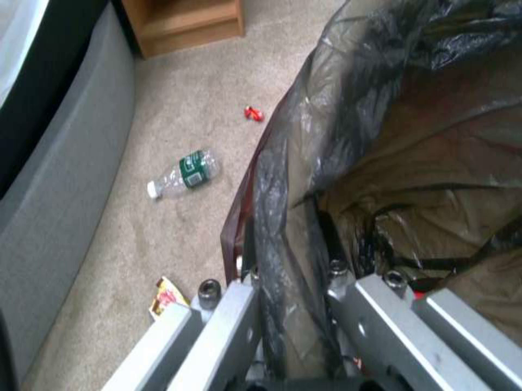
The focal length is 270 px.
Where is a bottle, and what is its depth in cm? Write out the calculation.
Location: (198, 167)
Edges: (148, 193), (215, 159)
Size in the image = sqrt((215 - 148)**2 + (193 - 159)**2) = 75 px
Physical size ~ 18.7 cm
Depth = focal length * physical size / size in the image = 270 * 18.7 / 75 = 67.3 cm
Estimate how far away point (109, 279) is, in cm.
64.2
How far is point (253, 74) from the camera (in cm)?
90.7
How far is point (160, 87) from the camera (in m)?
0.98
